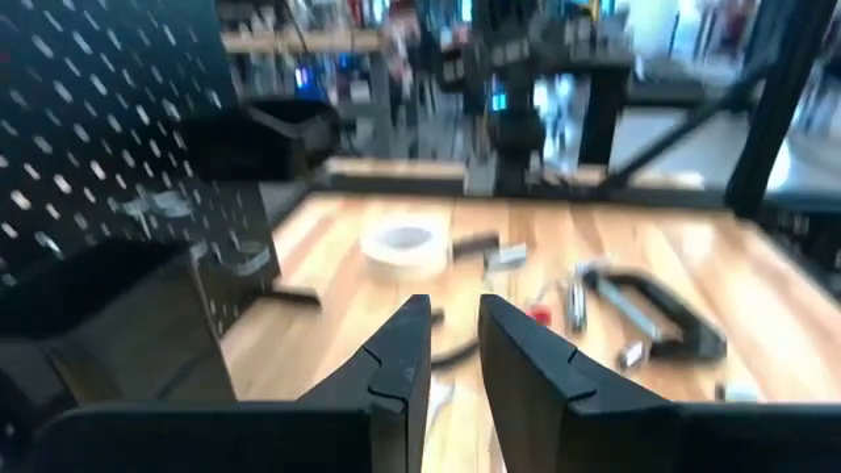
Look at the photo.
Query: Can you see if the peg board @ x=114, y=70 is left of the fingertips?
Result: Yes
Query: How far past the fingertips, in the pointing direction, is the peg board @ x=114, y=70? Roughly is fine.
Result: 205 millimeters
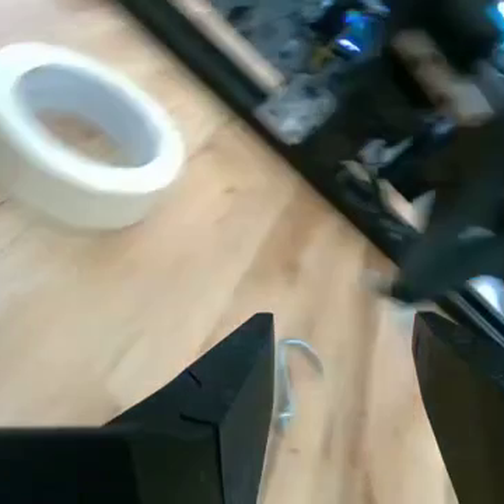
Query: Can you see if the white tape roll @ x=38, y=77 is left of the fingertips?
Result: Yes
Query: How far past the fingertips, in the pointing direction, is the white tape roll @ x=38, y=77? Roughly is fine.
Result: 186 millimeters
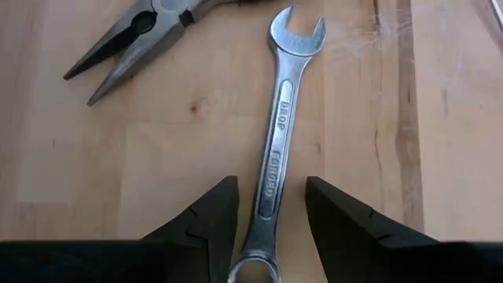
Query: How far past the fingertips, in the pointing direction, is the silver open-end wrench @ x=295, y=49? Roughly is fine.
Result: 14 millimeters
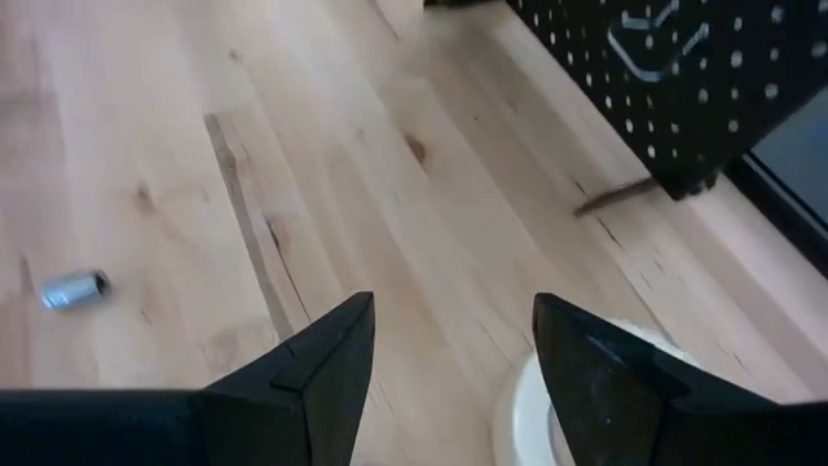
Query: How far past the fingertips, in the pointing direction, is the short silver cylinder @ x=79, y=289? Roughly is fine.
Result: 107 millimeters
